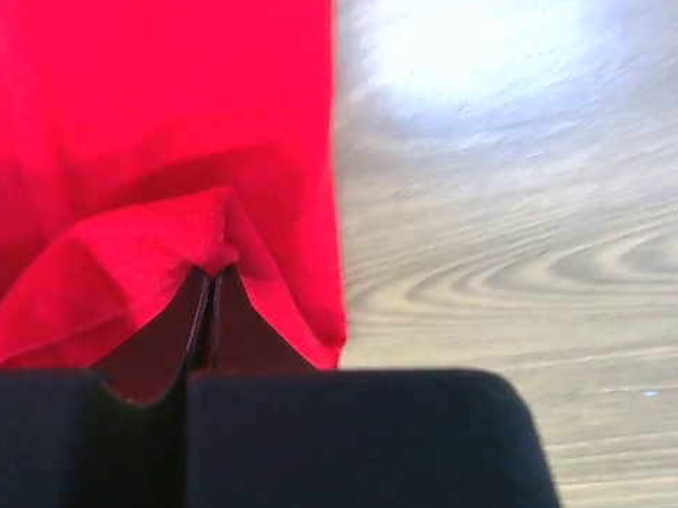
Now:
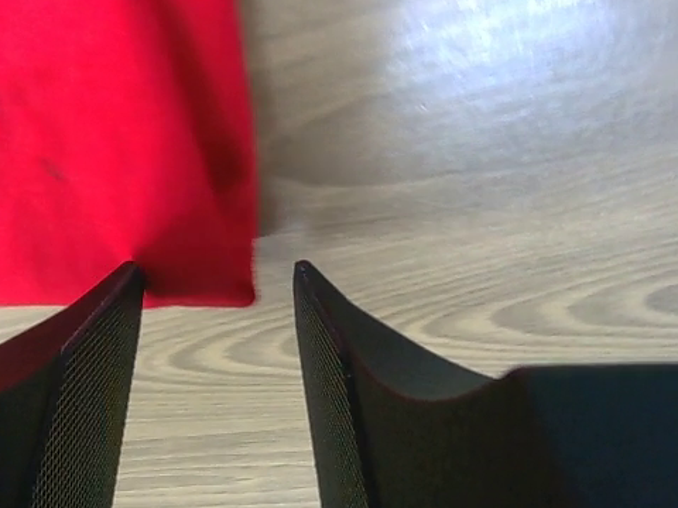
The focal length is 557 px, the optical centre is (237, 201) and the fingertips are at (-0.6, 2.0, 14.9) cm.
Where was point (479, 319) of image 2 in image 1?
[540, 269]
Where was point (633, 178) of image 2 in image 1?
out of view
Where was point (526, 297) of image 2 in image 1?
[583, 245]
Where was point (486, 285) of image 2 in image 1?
[549, 235]
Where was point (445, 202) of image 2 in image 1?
[516, 152]
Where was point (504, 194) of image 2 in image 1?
[571, 144]
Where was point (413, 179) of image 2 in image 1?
[486, 131]
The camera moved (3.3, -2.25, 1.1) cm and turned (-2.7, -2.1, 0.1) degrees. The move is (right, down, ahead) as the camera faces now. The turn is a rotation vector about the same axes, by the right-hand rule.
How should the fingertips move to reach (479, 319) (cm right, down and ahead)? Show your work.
Match in image 1: (540, 269)
Lens distortion: small
Without the rotation = (540, 269) rotated by (2.7, 2.1, -0.1) degrees = (566, 243)
Disparity in x = 566 - 479 = 87 px
Pixels from centre = 566 - 237 = 329 px
Depth = (focal length * move right - pixels from centre * move ahead) / disparity = (557 * 3.3 - 329 * 1.1) / 87 = (1838.1 - 361.9) / 87 = 1476.2 / 87 = 17.0 cm
Right of the camera = (x - centre x) * depth / focal length = (479 - 237) * 17.0 / 557 = 7.4 cm
Down from the camera = (y - centre y) * depth / focal length = (319 - 201) * 17.0 / 557 = 3.6 cm
Offset = (right, down, depth) - fingertips = (7.4, 3.6, 17.0) - (-0.6, 2.0, 14.9) = (8.0, 1.6, 2.1) cm
Between the fingers? no
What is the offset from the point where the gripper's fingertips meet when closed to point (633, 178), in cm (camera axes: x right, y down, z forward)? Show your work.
Match in image 1: out of view, so can't triangulate
Estimated depth: about 13.9 cm
Right of the camera: about 10.1 cm
Down from the camera: about -0.6 cm
Offset = (right, down, depth) - fingertips = (10.1, -0.6, 13.9) - (-0.6, 2.0, 14.9) = (10.7, -2.6, -1.0) cm
Between the fingers? no
